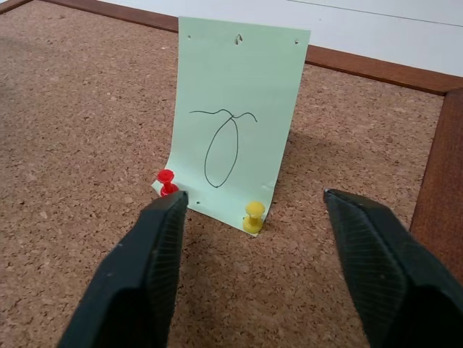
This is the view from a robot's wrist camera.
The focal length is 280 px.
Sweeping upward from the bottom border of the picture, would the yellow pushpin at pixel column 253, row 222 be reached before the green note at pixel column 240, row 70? yes
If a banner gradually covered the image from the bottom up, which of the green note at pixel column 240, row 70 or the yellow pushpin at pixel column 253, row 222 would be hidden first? the yellow pushpin
